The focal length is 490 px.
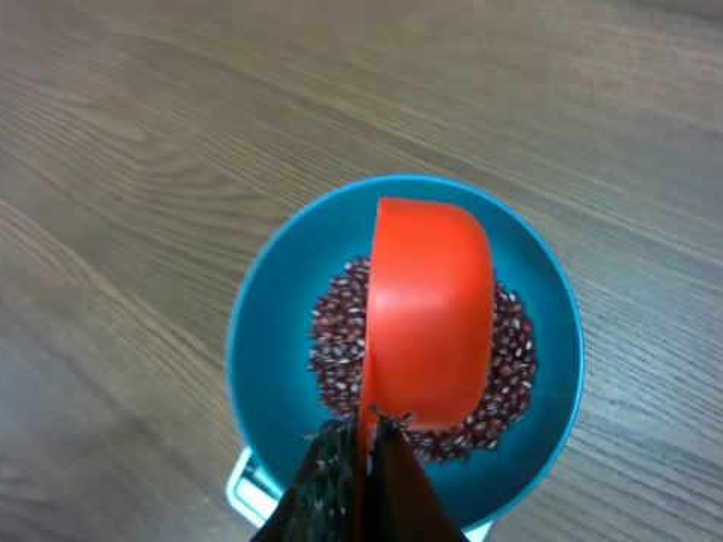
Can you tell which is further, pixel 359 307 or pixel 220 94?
pixel 220 94

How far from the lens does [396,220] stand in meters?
0.123

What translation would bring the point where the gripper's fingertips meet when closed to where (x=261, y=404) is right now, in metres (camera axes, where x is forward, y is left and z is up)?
(0.155, 0.053, -0.033)

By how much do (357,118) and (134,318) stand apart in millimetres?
238

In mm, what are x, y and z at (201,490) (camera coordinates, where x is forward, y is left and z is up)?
(341, 111, -152)

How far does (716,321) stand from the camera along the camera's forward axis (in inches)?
10.80

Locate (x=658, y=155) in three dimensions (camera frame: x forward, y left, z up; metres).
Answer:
(0.306, -0.191, 0.074)

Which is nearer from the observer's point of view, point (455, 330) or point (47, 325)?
point (455, 330)

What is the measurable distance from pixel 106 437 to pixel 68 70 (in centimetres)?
36.4

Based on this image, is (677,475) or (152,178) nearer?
(677,475)

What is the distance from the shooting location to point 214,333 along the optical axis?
1.209 feet

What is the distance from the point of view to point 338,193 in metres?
0.247

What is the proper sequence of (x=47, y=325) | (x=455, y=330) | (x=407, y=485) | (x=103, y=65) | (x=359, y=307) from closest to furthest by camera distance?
(x=407, y=485) < (x=455, y=330) < (x=359, y=307) < (x=47, y=325) < (x=103, y=65)

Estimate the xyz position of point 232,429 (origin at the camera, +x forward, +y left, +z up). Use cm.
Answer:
(34.5, 9.0, -11.2)

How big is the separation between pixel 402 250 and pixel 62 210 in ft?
1.431

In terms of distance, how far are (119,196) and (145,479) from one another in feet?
0.772

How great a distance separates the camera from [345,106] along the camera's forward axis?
385mm

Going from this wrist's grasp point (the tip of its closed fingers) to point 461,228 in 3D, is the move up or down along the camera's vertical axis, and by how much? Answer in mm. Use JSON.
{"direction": "up", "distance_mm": 45}

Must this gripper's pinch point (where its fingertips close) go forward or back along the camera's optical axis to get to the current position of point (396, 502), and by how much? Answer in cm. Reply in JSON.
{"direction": "back", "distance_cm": 3.2}

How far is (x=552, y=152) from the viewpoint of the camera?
327 millimetres

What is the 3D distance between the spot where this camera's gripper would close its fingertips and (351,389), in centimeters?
18.1

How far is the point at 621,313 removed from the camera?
11.42 inches

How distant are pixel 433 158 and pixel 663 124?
151 mm

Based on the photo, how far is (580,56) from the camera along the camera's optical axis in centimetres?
33.7

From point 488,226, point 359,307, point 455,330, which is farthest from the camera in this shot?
point 359,307

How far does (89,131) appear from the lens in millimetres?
461
